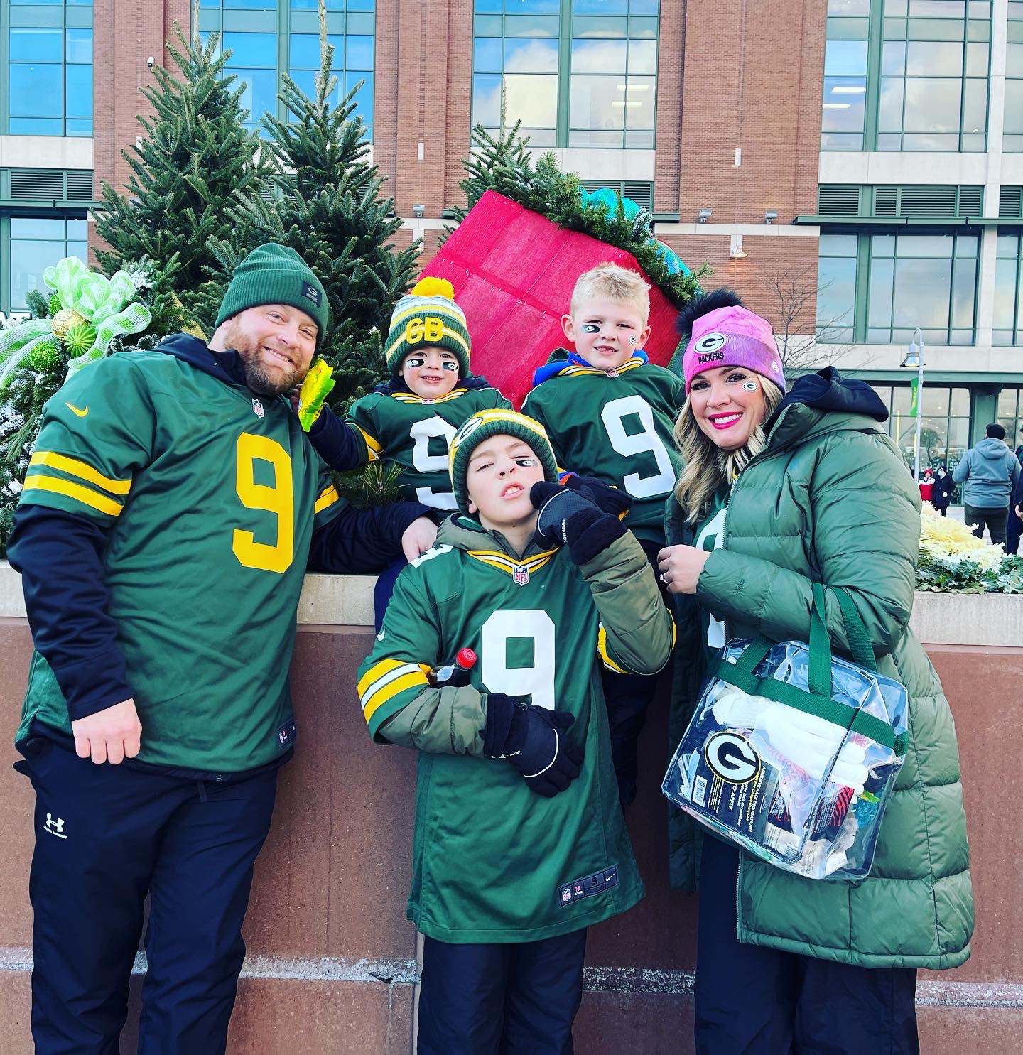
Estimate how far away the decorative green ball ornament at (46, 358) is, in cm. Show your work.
Endpoints: (45, 342), (45, 373)
Actual span ≈ 12.7 cm
Span in pixels = 373 − 342 = 31 px
Focal length ≈ 840 px
Distance from the camera = focal length × actual span / span in pixels = 840 × 12.7 / 31 = 344.1 cm
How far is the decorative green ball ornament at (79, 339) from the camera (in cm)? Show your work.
Endpoints: (65, 347), (96, 329)
Actual span ≈ 14.4 cm
Span in pixels = √((96 − 65)² + (347 − 329)²) = 36 px
Distance from the camera = focal length × actual span / span in pixels = 840 × 14.4 / 36 = 336.0 cm
